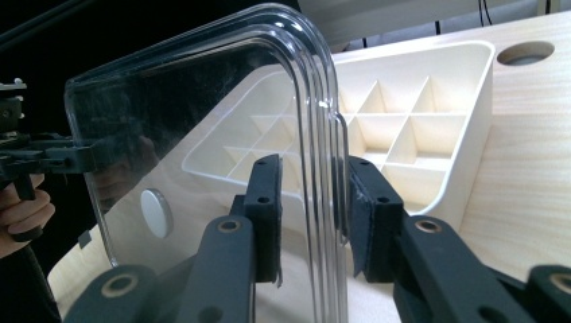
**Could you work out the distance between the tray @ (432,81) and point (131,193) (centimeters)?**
31.2

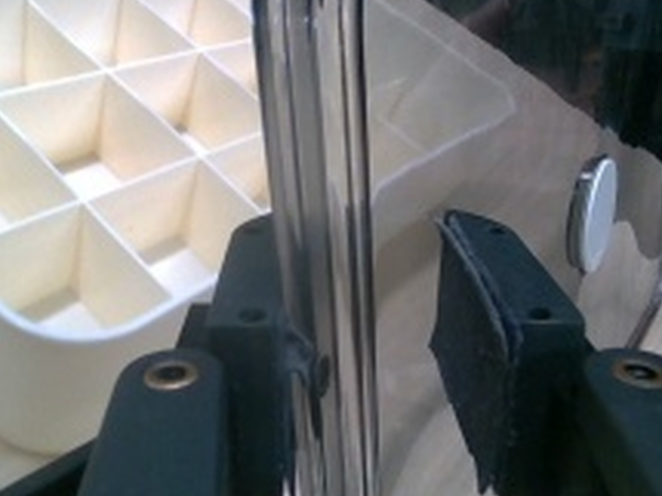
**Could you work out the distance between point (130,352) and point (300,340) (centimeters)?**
11.2

